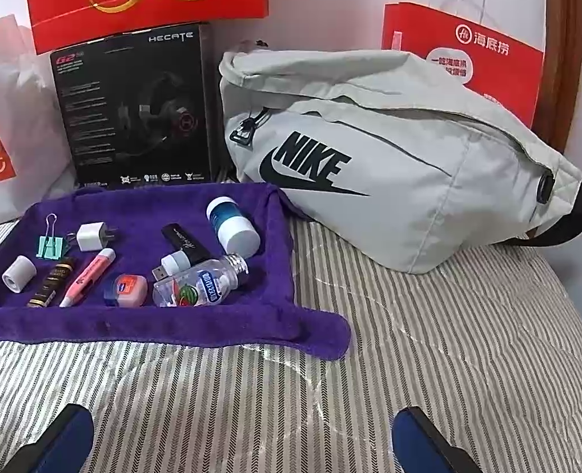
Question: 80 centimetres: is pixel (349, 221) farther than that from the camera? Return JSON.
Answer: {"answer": false}

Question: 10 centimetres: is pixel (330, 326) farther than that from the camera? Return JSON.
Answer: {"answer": true}

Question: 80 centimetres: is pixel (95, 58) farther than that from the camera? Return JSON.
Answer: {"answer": false}

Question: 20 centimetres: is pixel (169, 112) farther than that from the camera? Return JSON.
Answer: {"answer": true}

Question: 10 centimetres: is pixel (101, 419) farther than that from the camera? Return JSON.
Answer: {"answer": true}

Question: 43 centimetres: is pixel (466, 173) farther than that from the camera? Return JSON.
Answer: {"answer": false}

